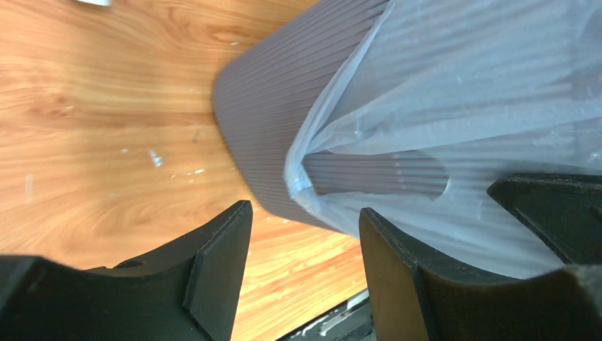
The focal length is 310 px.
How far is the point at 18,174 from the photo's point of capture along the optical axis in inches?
8.81

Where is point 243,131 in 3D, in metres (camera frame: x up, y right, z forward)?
(0.040, -0.060, 0.290)

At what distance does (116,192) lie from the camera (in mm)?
265

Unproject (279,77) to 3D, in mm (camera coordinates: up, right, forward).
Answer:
(71, -20, 226)

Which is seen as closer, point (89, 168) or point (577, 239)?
point (577, 239)

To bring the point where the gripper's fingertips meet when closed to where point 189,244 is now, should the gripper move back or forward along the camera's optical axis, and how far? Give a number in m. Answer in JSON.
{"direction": "back", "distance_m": 0.058}

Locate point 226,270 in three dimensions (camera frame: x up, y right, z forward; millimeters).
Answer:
(-33, -28, 105)

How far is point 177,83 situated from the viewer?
11.99 inches

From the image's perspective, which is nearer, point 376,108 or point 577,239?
point 577,239

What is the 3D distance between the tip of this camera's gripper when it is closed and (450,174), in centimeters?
7.7

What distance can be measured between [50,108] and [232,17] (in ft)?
0.672

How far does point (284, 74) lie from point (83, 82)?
17.3 cm

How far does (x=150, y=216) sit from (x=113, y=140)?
0.244 feet

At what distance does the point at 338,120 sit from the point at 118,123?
206 mm

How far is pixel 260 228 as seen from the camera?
36.1 centimetres

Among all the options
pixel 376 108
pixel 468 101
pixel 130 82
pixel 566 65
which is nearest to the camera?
pixel 566 65

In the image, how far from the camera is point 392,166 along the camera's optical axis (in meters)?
0.175

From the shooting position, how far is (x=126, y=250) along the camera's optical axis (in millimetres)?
268

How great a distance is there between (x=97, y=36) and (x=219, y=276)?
0.270 meters

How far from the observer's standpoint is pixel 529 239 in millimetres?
141

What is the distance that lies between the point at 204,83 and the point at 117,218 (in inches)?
6.19

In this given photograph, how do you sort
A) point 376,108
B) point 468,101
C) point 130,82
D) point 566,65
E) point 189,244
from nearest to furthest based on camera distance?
1. point 189,244
2. point 566,65
3. point 468,101
4. point 376,108
5. point 130,82

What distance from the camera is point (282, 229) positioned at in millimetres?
382

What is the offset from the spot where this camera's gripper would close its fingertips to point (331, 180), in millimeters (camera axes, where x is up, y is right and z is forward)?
(14, 18, 63)

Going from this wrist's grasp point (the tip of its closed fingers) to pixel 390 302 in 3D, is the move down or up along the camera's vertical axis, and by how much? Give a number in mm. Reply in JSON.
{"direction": "down", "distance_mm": 21}

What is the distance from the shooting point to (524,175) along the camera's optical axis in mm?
134

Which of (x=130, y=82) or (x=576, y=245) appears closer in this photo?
(x=576, y=245)
